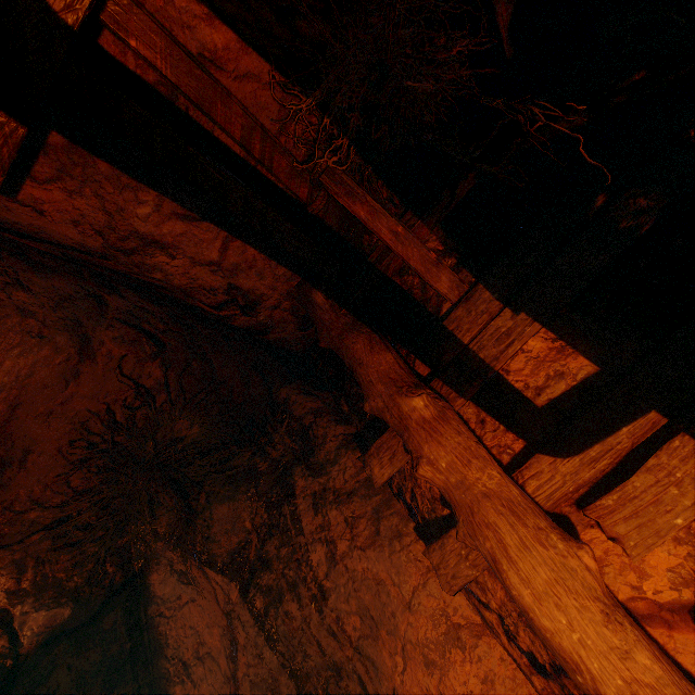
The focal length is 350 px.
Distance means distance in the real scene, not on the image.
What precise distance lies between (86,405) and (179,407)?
67cm

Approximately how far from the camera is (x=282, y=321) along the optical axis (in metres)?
3.22

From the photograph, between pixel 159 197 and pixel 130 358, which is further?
pixel 130 358

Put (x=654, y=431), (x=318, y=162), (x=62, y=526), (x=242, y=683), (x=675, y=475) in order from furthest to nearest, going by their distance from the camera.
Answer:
(x=242, y=683)
(x=62, y=526)
(x=318, y=162)
(x=654, y=431)
(x=675, y=475)

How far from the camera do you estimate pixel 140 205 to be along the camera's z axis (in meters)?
2.14

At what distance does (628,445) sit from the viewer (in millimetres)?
1641

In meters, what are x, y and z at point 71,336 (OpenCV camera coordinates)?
(-1.92, -0.08, 2.41)

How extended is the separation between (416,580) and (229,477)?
1947 millimetres

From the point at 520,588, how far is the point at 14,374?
306 cm

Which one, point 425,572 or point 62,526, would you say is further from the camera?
point 62,526

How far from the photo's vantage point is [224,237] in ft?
8.21

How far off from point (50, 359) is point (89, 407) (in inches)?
17.0

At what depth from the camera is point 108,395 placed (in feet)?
8.59

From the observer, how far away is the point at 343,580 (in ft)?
8.40

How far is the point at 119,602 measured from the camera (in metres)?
3.30

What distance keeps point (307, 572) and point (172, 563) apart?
150cm

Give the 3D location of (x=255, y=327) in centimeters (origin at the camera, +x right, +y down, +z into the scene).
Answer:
(-83, -18, 313)

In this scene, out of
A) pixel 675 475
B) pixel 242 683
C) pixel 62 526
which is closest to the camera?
pixel 675 475

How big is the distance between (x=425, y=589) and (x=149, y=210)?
2957mm

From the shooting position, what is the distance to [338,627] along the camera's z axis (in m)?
2.49

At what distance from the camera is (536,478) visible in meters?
1.80

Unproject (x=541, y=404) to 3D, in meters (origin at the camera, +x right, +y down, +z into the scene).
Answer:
(1.15, 0.34, 2.06)

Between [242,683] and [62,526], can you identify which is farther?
[242,683]
